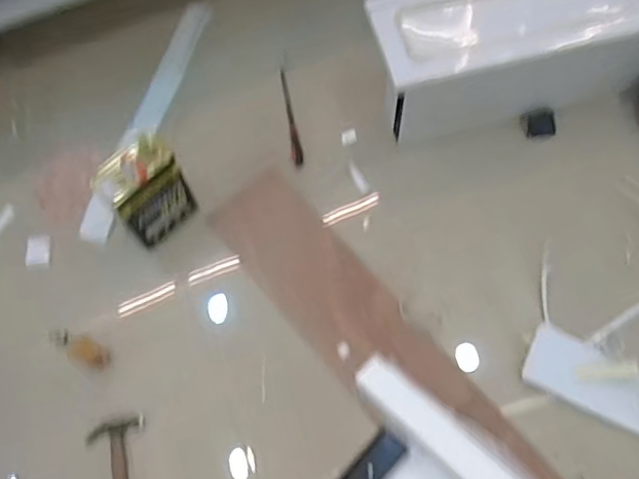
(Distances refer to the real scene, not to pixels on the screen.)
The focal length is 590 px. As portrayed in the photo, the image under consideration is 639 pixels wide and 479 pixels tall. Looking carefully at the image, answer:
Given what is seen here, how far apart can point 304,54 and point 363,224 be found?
19.38 inches

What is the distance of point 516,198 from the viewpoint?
1.42 meters

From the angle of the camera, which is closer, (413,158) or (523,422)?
(523,422)

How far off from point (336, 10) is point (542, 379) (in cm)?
102.2

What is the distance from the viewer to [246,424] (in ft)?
4.46

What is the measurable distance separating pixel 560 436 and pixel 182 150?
1067 millimetres

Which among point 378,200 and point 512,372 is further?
point 378,200

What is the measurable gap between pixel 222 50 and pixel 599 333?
1.14m

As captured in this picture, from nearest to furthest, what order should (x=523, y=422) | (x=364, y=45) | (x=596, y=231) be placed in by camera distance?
1. (x=523, y=422)
2. (x=596, y=231)
3. (x=364, y=45)

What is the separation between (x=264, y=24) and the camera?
62.00 inches

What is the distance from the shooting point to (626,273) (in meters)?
1.29

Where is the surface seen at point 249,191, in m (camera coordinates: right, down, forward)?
(-0.172, -0.117, 1.453)

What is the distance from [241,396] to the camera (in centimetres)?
136.8

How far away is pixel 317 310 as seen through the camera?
1.35 m

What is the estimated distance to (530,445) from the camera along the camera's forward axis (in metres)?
1.20

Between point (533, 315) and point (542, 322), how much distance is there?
2.4 cm

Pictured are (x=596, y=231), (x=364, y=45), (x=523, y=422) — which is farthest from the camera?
(x=364, y=45)

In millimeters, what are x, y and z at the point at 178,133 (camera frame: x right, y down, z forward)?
(-356, -268, 1498)

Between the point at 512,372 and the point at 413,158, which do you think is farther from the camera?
the point at 413,158

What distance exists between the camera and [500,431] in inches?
47.33

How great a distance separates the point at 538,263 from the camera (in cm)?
133.1

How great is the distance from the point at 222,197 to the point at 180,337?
346 millimetres

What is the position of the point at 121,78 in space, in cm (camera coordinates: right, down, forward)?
(-51.3, -41.7, 154.3)
